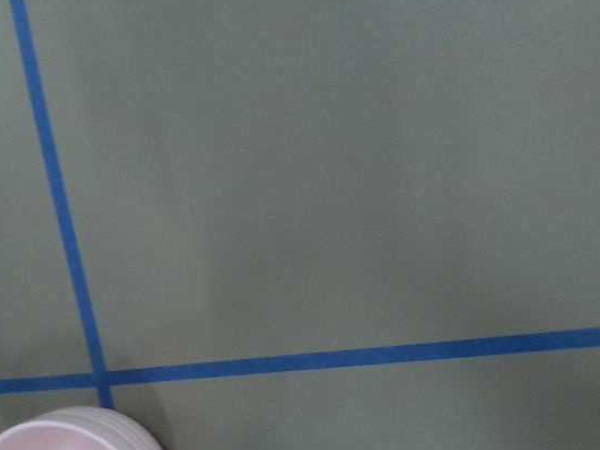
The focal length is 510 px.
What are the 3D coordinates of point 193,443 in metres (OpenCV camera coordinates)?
(-0.067, 0.138, 0.314)

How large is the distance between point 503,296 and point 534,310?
0.67 inches

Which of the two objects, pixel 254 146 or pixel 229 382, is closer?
pixel 254 146

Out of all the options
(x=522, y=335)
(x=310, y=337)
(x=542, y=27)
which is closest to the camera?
(x=542, y=27)

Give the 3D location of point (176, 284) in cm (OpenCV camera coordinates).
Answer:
(-7.4, 3.5, 30.0)

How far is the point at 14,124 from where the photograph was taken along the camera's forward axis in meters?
0.306

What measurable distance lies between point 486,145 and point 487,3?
0.067 meters

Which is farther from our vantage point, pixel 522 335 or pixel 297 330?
pixel 297 330

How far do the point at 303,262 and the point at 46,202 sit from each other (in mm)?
166

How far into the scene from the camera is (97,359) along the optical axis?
31.9 centimetres

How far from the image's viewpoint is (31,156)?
12.09 inches

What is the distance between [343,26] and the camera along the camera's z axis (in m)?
0.261

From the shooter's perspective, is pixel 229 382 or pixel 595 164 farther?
pixel 229 382

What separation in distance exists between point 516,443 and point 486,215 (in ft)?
0.413

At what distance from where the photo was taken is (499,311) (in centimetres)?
26.6

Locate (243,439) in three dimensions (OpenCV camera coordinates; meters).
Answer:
(-0.034, 0.131, 0.306)

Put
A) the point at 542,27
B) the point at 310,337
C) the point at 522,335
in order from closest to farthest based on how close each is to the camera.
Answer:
the point at 542,27
the point at 522,335
the point at 310,337

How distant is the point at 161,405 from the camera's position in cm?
31.4

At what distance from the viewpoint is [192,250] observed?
295mm

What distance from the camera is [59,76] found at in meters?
0.296

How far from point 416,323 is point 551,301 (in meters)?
0.068

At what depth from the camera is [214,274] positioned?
0.967 ft

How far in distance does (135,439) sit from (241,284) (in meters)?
0.104
